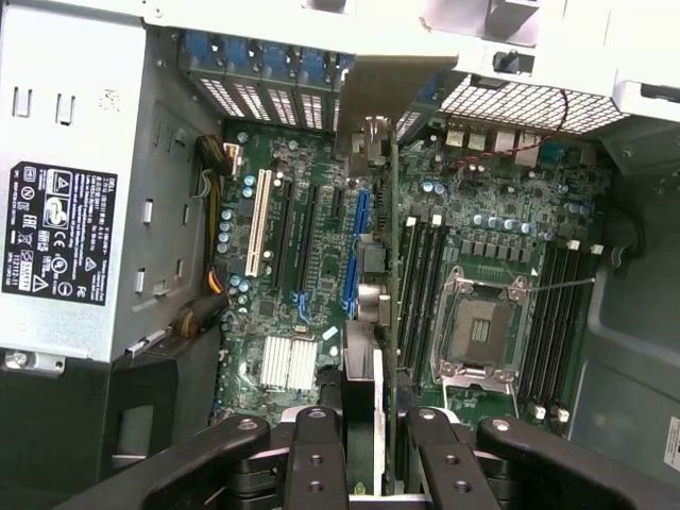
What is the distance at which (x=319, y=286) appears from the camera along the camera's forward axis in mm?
352

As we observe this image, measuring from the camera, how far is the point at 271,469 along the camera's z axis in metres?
0.097

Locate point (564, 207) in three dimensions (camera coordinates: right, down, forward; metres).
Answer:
(0.192, -0.045, 0.353)

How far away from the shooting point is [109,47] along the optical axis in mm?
195

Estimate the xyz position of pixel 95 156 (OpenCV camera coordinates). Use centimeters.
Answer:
(-11.7, -5.0, 19.9)

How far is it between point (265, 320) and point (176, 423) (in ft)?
0.383

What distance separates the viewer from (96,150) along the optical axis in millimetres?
199

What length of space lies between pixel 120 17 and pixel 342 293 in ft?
0.775

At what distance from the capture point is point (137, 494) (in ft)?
0.245

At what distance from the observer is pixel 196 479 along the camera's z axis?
0.085m

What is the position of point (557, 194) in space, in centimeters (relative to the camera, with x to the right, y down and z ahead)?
(18.6, -5.6, 35.3)

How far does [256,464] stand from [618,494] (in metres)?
0.073

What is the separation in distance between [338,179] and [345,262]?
0.070m

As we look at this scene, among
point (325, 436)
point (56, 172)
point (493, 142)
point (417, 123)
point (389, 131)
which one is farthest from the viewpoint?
point (493, 142)

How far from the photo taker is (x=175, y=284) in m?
0.290

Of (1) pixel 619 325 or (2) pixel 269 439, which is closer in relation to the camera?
(2) pixel 269 439

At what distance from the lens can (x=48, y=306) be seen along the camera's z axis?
20.4 cm

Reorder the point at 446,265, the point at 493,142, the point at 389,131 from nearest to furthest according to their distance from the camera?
1. the point at 389,131
2. the point at 493,142
3. the point at 446,265

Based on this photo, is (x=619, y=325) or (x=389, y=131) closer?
(x=389, y=131)

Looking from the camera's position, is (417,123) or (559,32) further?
(559,32)

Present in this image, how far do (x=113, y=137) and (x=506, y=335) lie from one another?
323 millimetres

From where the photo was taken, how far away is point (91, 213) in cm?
20.1

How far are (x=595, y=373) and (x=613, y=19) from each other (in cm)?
30.8
